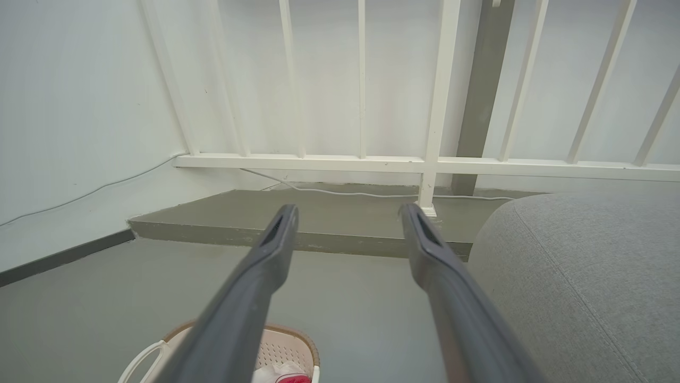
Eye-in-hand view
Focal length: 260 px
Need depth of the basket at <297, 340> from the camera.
43.9 cm

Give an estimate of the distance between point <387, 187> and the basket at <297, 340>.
69.4 cm

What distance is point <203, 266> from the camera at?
77.3 cm

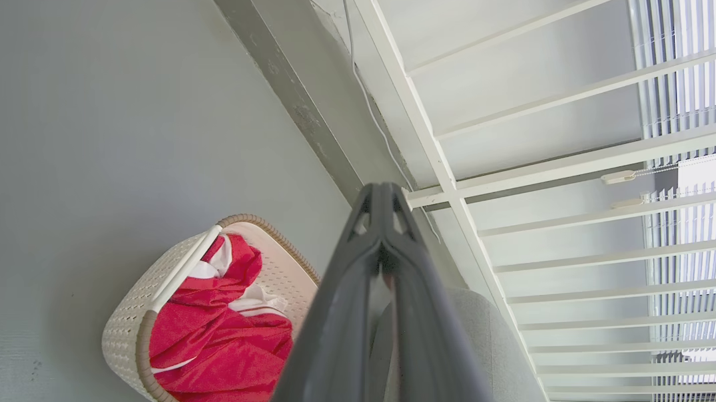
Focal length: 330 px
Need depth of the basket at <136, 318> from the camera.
32.2 cm

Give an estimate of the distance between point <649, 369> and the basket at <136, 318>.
175.7 cm

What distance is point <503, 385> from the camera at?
63.8 cm

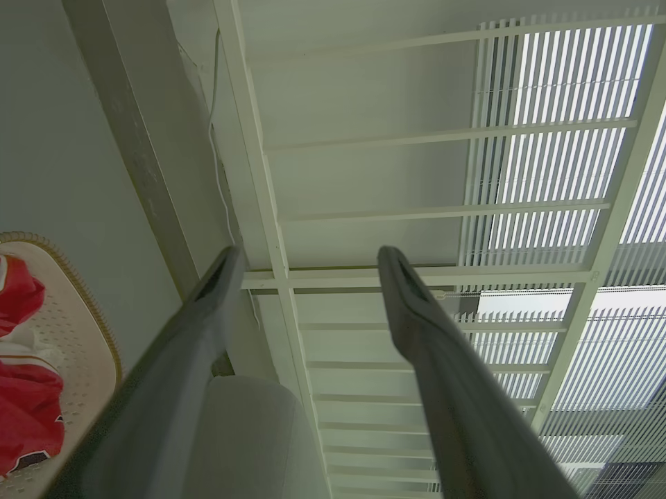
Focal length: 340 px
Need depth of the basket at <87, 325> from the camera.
41.6 cm

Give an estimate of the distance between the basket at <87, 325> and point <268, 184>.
49.8 cm

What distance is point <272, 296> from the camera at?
126.7 cm

